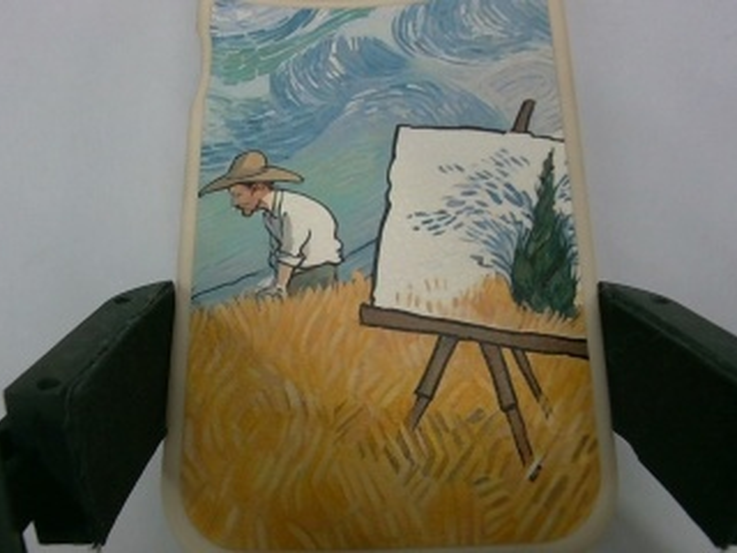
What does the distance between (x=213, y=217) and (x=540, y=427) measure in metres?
0.065

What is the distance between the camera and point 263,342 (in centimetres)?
8.3

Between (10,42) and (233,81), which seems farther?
(10,42)

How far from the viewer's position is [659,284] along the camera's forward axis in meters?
0.126

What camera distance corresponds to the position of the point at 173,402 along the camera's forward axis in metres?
0.082

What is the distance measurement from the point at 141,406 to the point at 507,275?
0.062m

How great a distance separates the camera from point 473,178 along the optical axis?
0.288ft

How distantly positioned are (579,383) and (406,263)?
34 mm

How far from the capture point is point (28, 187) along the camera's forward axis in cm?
13.2

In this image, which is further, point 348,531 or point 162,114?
point 162,114

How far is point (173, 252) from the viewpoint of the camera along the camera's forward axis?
0.416ft

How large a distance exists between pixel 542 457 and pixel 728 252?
8.5 centimetres

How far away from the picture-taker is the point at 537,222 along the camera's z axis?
87mm

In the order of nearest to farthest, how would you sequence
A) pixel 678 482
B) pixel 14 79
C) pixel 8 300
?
pixel 678 482 < pixel 8 300 < pixel 14 79

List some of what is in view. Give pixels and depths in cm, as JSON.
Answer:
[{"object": "phone case", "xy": [388, 289], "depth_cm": 8.3}]

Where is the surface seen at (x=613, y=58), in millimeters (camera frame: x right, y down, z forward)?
(70, -62, 147)

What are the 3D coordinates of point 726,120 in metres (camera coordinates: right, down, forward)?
(0.097, -0.042, 0.140)

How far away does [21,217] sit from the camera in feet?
0.425
